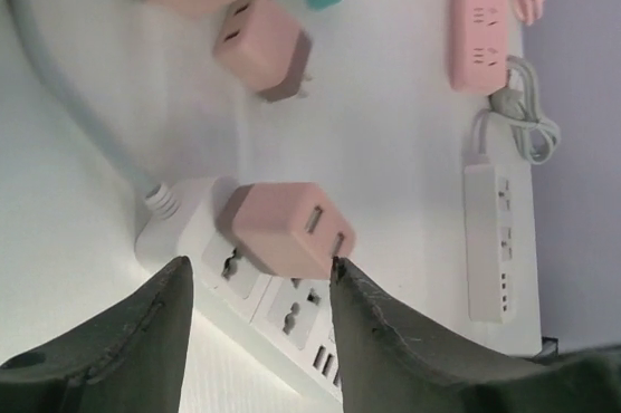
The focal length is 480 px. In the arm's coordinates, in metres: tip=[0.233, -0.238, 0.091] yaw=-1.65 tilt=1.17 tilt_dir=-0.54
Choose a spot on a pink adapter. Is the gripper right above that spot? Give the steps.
Pink adapter: pixel (288, 229)
Where the gripper would land: (116, 264)
Gap right in the image: about 0.029 m
Gap up in the image: about 0.013 m
Image right, in the arm's axes = (cos(yaw), sin(yaw)) = (cos(-1.65), sin(-1.65)) = (-0.079, -0.997)
Image up, in the arm's axes = (-sin(yaw), cos(yaw)) = (0.997, -0.079)
Move = gap right * image right + gap up * image up = 0.029 * (-0.079, -0.997) + 0.013 * (0.997, -0.079) = (0.011, -0.030) m
New position = tip + move = (0.233, -0.238) + (0.011, -0.030) = (0.244, -0.268) m
Length of the move = sqrt(0.011^2 + (-0.030)^2) = 0.032 m
Lined up (within 0.02 m)? 0.032 >= 0.02, so no
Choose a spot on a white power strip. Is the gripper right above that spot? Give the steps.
White power strip: pixel (261, 307)
Where the gripper would land: (116, 264)
Gap right in the image: about 0.060 m
Gap up in the image: about -0.021 m
Image right, in the arm's axes = (cos(yaw), sin(yaw)) = (cos(-1.65), sin(-1.65)) = (-0.079, -0.997)
Image up, in the arm's axes = (-sin(yaw), cos(yaw)) = (0.997, -0.079)
Move = gap right * image right + gap up * image up = 0.060 * (-0.079, -0.997) + (-0.021) * (0.997, -0.079) = (-0.026, -0.058) m
New position = tip + move = (0.233, -0.238) + (-0.026, -0.058) = (0.207, -0.296) m
Length of the move = sqrt((-0.026)^2 + (-0.058)^2) = 0.064 m
Lined up (within 0.02 m)? 0.064 >= 0.02, so no
